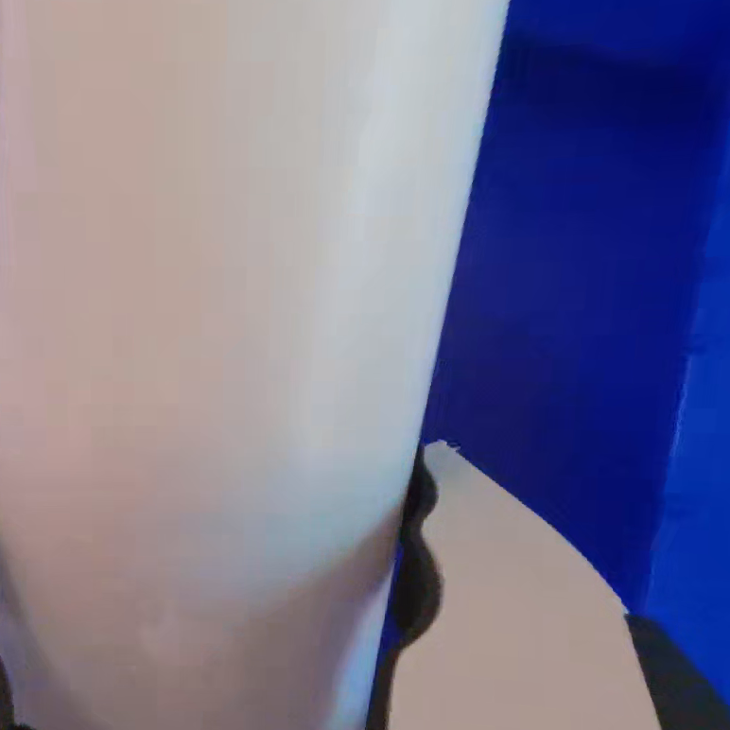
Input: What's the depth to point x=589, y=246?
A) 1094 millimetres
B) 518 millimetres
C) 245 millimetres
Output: C
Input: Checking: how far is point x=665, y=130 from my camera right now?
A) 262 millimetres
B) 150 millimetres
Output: A
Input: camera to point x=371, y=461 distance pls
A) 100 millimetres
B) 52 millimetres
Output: A
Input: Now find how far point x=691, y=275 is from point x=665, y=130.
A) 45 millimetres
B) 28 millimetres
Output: A
